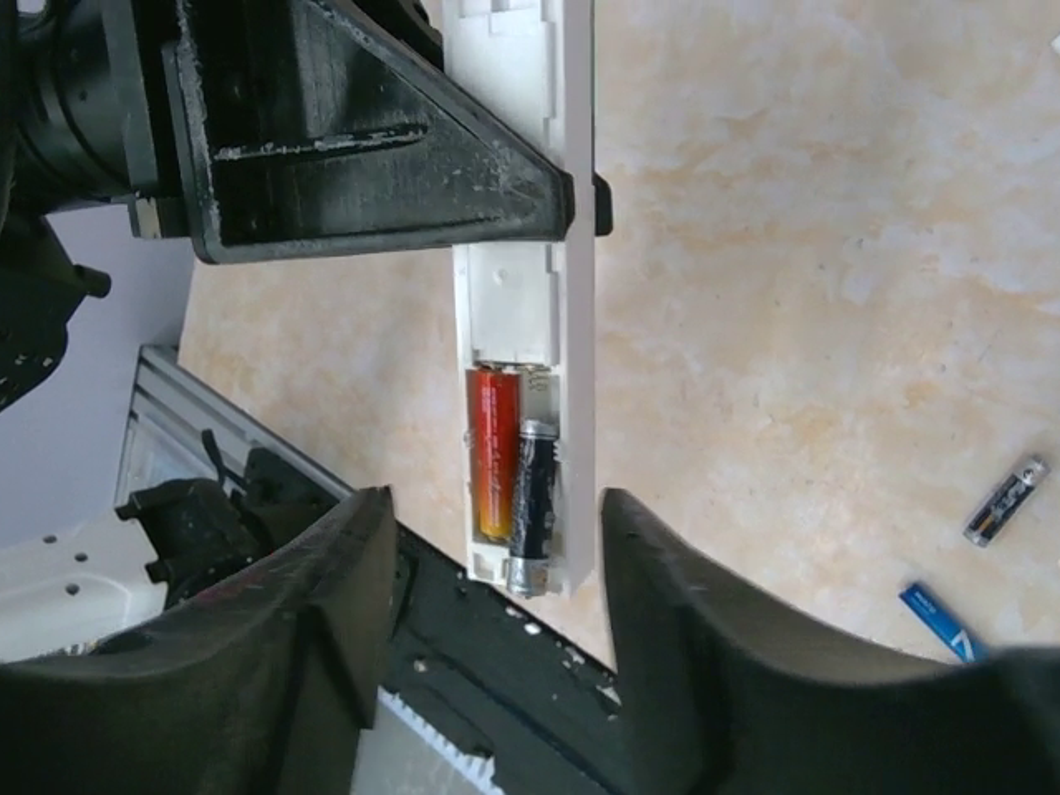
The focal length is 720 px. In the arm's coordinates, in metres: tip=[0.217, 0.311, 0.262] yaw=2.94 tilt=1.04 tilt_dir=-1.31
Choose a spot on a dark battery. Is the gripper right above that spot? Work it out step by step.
Dark battery: pixel (534, 504)
Going straight down, the gripper lands at: (562, 490)
Error right in the picture ≈ -0.006 m
Error up in the picture ≈ -0.003 m
Picture right, in the arm's axes = (cos(yaw), sin(yaw)) = (cos(2.94), sin(2.94)) = (-0.980, 0.200)
Picture up, in the arm's axes = (-sin(yaw), cos(yaw)) = (-0.200, -0.980)
Move = error right × picture right + error up × picture up = -0.006 × (-0.980, 0.200) + (-0.003) × (-0.200, -0.980) = (0.006, 0.002) m
Target = tip + move = (0.217, 0.311) + (0.006, 0.002) = (0.223, 0.313) m
Length of the move = √(0.006² + 0.002²) = 0.006 m
Lined up (within 0.02 m)? 0.006 < 0.02, so yes
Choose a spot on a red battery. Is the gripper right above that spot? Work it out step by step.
Red battery: pixel (494, 388)
Going straight down, the gripper lands at: (562, 490)
Error right in the picture ≈ -0.013 m
Error up in the picture ≈ 0.025 m
Picture right, in the arm's axes = (cos(yaw), sin(yaw)) = (cos(2.94), sin(2.94)) = (-0.980, 0.200)
Picture up, in the arm's axes = (-sin(yaw), cos(yaw)) = (-0.200, -0.980)
Move = error right × picture right + error up × picture up = -0.013 × (-0.980, 0.200) + 0.025 × (-0.200, -0.980) = (0.008, -0.027) m
Target = tip + move = (0.217, 0.311) + (0.008, -0.027) = (0.225, 0.284) m
Length of the move = √(0.008² + (-0.027)²) = 0.028 m
Lined up (within 0.02 m)? 0.028 ≥ 0.02, so no
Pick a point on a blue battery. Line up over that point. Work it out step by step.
Blue battery: pixel (918, 597)
Going straight down, the gripper lands at: (562, 490)
Error right in the picture ≈ 0.050 m
Error up in the picture ≈ -0.062 m
Picture right, in the arm's axes = (cos(yaw), sin(yaw)) = (cos(2.94), sin(2.94)) = (-0.980, 0.200)
Picture up, in the arm's axes = (-sin(yaw), cos(yaw)) = (-0.200, -0.980)
Move = error right × picture right + error up × picture up = 0.050 × (-0.980, 0.200) + (-0.062) × (-0.200, -0.980) = (-0.037, 0.071) m
Target = tip + move = (0.217, 0.311) + (-0.037, 0.071) = (0.180, 0.382) m
Length of the move = √((-0.037)² + 0.071²) = 0.080 m
Lined up to begin with (within 0.02 m)? 0.080 ≥ 0.02, so no
